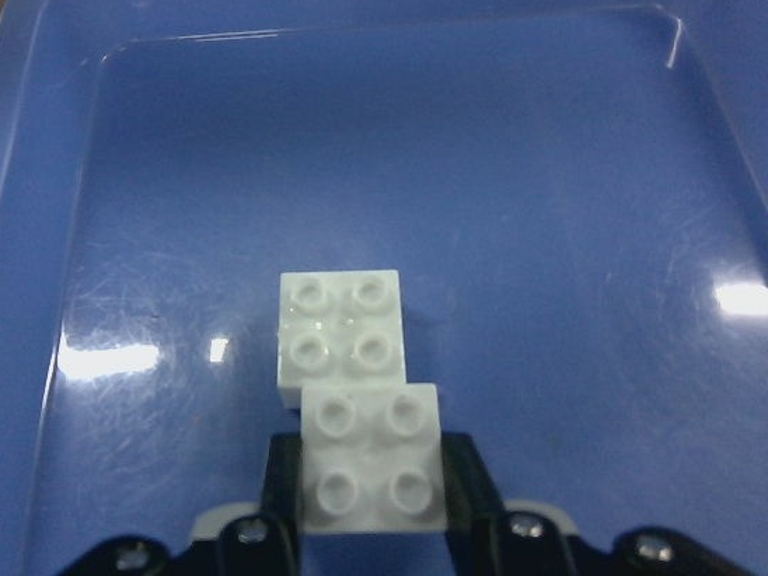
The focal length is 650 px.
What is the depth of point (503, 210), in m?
0.203
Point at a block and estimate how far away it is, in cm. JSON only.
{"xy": [370, 470], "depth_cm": 14.2}
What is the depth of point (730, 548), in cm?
15.3
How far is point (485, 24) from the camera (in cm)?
24.4
